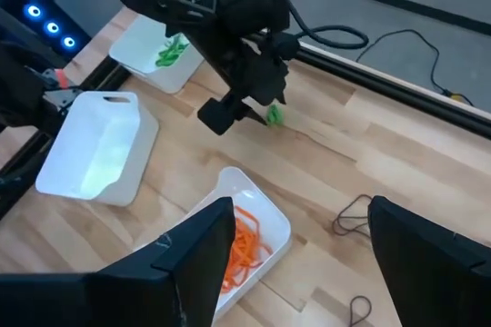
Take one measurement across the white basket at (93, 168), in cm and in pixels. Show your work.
Physical size ≈ 15.8 cm
Edges: (59, 133), (146, 162)
Size in the image = √((146 − 59)² + (162 − 133)²) = 92 px
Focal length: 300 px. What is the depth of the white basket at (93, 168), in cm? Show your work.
Depth = focal length × physical size / size in the image = 300 × 15.8 / 92 = 51.5 cm
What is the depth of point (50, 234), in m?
0.536
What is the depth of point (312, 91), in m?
0.535
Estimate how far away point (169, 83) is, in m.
0.576
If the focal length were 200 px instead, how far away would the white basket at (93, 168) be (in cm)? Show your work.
Depth = focal length × physical size / size in the image = 200 × 15.8 / 92 = 34.3 cm
